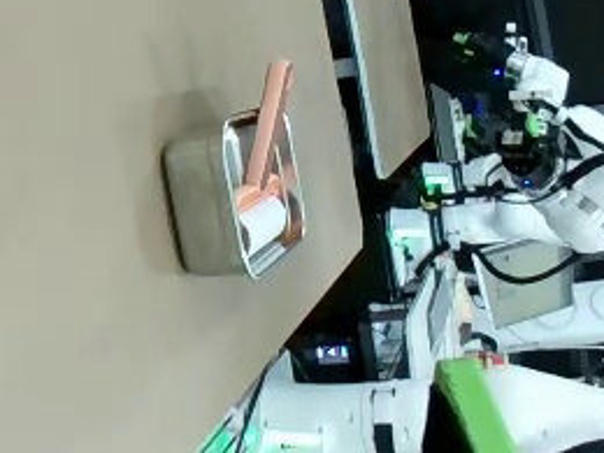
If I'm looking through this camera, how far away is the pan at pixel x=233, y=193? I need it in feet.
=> 2.0 ft
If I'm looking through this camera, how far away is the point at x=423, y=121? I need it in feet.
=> 9.7 ft
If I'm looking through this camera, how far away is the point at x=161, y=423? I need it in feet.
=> 1.9 ft
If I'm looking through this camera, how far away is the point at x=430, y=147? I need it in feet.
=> 11.0 ft
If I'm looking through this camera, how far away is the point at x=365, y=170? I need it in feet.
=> 7.0 ft
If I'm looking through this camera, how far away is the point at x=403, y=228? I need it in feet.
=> 7.4 ft
